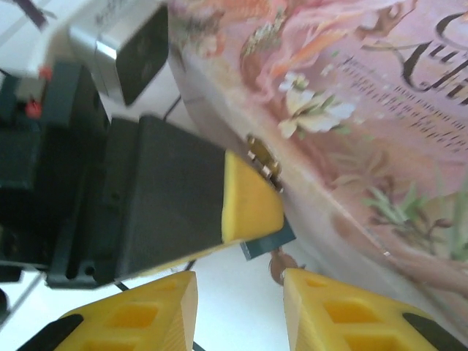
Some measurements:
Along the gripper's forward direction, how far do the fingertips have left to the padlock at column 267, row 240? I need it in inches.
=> about 1.2 inches
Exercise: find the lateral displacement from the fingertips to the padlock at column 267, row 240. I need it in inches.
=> 0.5 inches right
